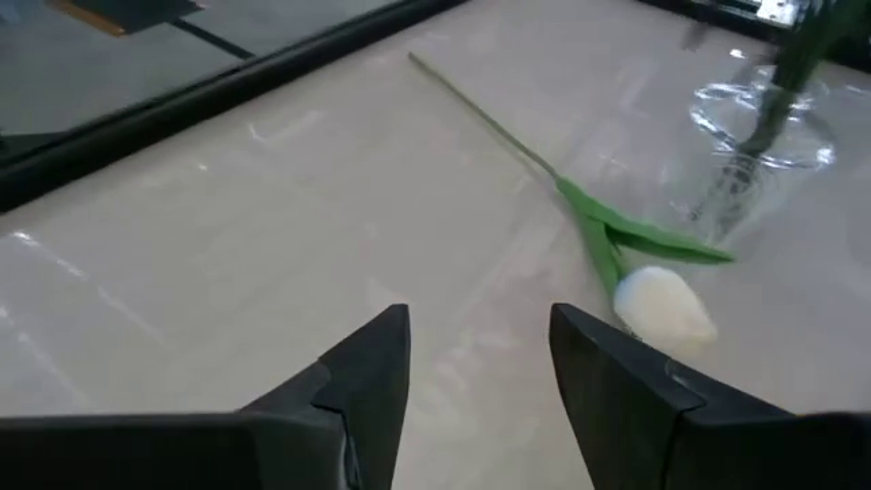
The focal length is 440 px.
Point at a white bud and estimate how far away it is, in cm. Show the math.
Pixel: (664, 302)
Opposite edges: (628, 273), (695, 353)
Apparent size = √((695 − 628)² + (353 − 273)²) = 104 px
Physical size ≈ 4.6 cm
Distance = focal length × physical size / apparent size = 440 × 4.6 / 104 = 19.5 cm
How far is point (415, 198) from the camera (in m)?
0.28
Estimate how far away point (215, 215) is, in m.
0.25
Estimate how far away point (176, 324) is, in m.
0.20
